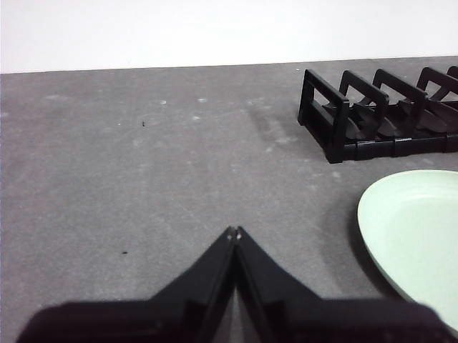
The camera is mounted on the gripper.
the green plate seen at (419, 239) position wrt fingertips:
right 6.3 inches, down 3.2 inches and forward 5.1 inches
